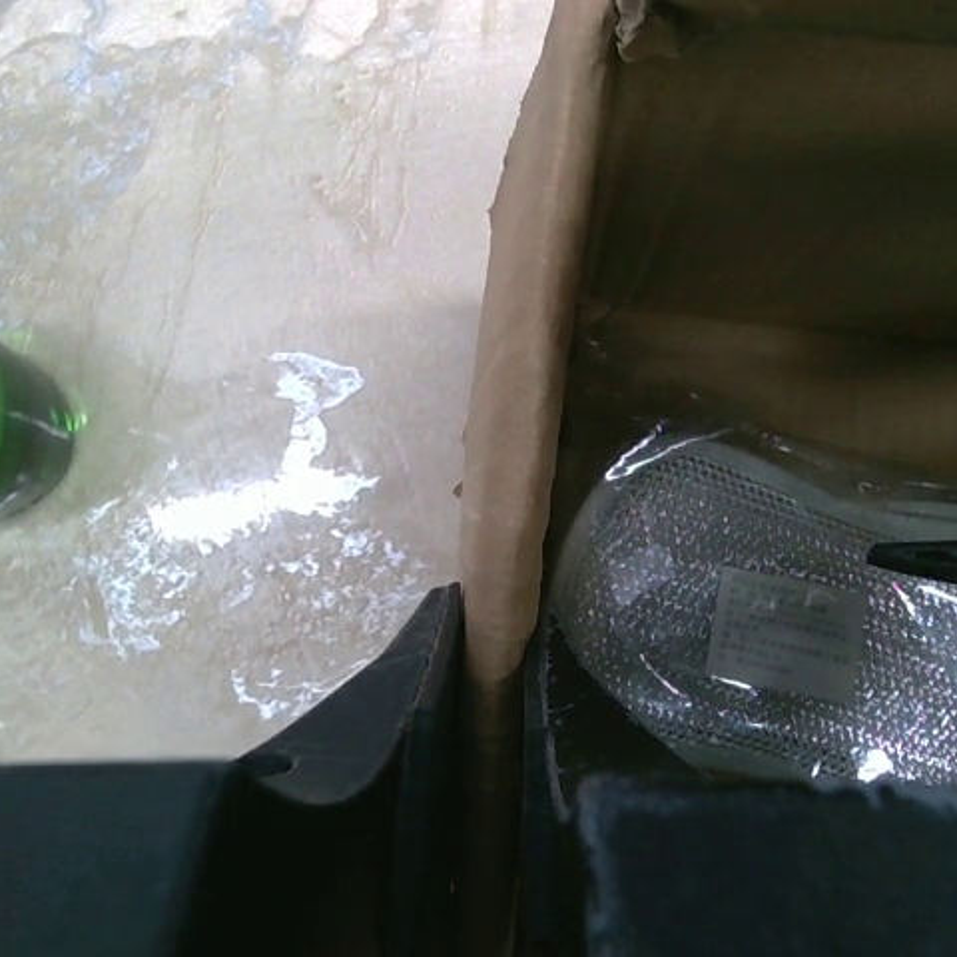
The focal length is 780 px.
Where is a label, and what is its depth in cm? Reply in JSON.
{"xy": [786, 633], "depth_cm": 21.7}
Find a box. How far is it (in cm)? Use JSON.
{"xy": [870, 224], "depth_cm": 19.3}
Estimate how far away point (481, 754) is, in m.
0.109
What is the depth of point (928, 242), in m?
0.198
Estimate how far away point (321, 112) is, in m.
0.278
